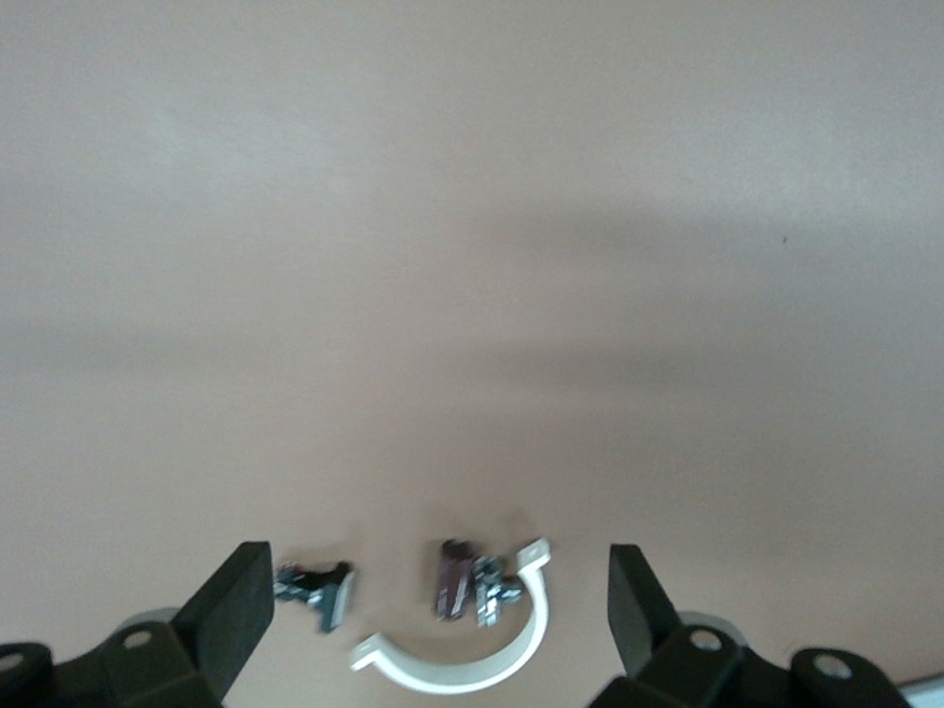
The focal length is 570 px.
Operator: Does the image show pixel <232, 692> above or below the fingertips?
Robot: Below.
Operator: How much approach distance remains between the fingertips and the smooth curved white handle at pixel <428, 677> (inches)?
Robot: 12.5 inches.
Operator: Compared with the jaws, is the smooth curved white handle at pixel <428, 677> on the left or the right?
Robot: Left.
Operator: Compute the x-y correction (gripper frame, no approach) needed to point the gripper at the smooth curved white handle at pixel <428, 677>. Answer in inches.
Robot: Left 1.3 inches, down 9.8 inches.
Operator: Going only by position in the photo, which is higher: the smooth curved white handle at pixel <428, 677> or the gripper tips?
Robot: The gripper tips.
